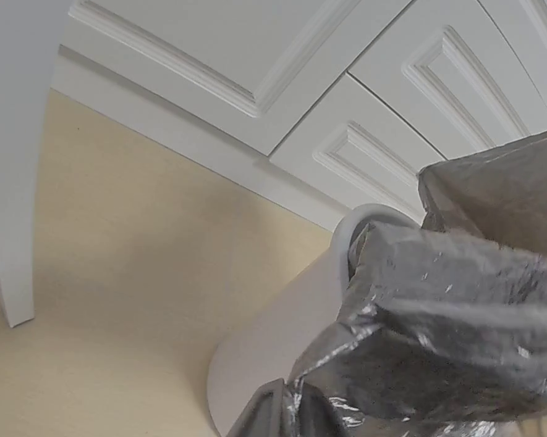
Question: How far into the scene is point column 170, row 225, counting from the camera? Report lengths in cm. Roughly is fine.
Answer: 42 cm.

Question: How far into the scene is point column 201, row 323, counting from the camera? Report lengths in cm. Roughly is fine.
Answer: 37 cm.

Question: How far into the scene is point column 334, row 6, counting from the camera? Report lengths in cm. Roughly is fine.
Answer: 33 cm.

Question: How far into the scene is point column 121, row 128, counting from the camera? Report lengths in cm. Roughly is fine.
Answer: 46 cm.

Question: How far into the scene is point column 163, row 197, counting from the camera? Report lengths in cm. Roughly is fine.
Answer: 44 cm.

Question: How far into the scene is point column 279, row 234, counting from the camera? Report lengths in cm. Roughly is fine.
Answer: 55 cm.

